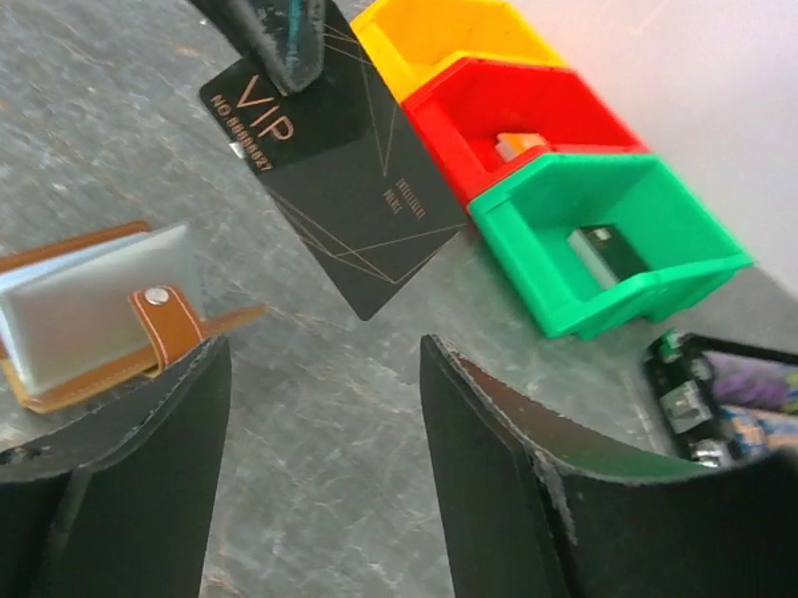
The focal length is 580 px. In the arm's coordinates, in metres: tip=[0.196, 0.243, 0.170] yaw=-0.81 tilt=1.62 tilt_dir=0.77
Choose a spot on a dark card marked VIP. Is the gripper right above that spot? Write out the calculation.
Dark card marked VIP: pixel (327, 144)
Spot straight below the gripper: (209, 540)
Offset right in the picture ≈ -0.007 m (as if seen from straight overhead; perspective puts the point's pixel right of the landing spot)
Offset up in the picture ≈ 0.058 m
Picture right, in the arm's axes = (cos(yaw), sin(yaw)) = (cos(-0.81), sin(-0.81)) = (0.689, -0.724)
Picture up, in the arm's axes = (-sin(yaw), cos(yaw)) = (0.724, 0.689)
Move = offset right × picture right + offset up × picture up = -0.007 × (0.689, -0.724) + 0.058 × (0.724, 0.689) = (0.037, 0.045) m
New position = tip + move = (0.196, 0.243) + (0.037, 0.045) = (0.233, 0.288) m
Length of the move = √(0.037² + 0.045²) = 0.058 m
Lined up (within 0.02 m)? 0.058 ≥ 0.02, so no
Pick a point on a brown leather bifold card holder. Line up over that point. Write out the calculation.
Brown leather bifold card holder: pixel (87, 301)
Spot straight below the gripper: (209, 540)
Offset right in the picture ≈ -0.076 m
Offset up in the picture ≈ 0.079 m
Picture right, in the arm's axes = (cos(yaw), sin(yaw)) = (cos(-0.81), sin(-0.81)) = (0.689, -0.724)
Picture up, in the arm's axes = (-sin(yaw), cos(yaw)) = (0.724, 0.689)
Move = offset right × picture right + offset up × picture up = -0.076 × (0.689, -0.724) + 0.079 × (0.724, 0.689) = (0.005, 0.109) m
New position = tip + move = (0.196, 0.243) + (0.005, 0.109) = (0.201, 0.352) m
Length of the move = √(0.005² + 0.109²) = 0.109 m
Lined up before the move (within 0.02 m)? 0.109 ≥ 0.02, so no
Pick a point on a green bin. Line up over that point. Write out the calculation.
Green bin: pixel (574, 191)
Spot straight below the gripper: (209, 540)
Offset right in the picture ≈ 0.244 m
Offset up in the picture ≈ 0.276 m
Picture right, in the arm's axes = (cos(yaw), sin(yaw)) = (cos(-0.81), sin(-0.81)) = (0.689, -0.724)
Picture up, in the arm's axes = (-sin(yaw), cos(yaw)) = (0.724, 0.689)
Move = offset right × picture right + offset up × picture up = 0.244 × (0.689, -0.724) + 0.276 × (0.724, 0.689) = (0.368, 0.014) m
New position = tip + move = (0.196, 0.243) + (0.368, 0.014) = (0.564, 0.257) m
Length of the move = √(0.368² + 0.014²) = 0.368 m
Lined up before the move (within 0.02 m)? 0.368 ≥ 0.02, so no
